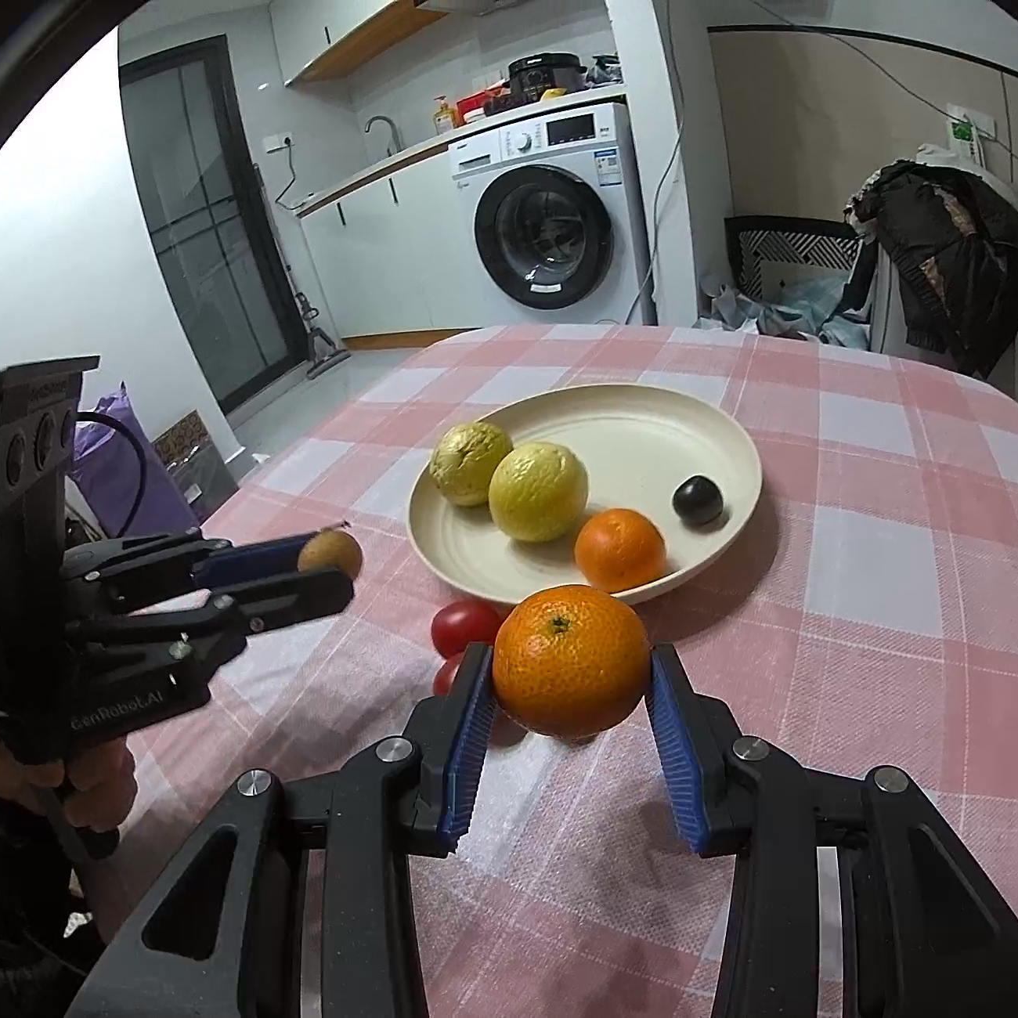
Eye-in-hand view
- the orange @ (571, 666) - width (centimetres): 3.7
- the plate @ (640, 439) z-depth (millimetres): 304
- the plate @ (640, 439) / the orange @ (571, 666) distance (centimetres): 22.6
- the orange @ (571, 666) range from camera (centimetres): 10.3
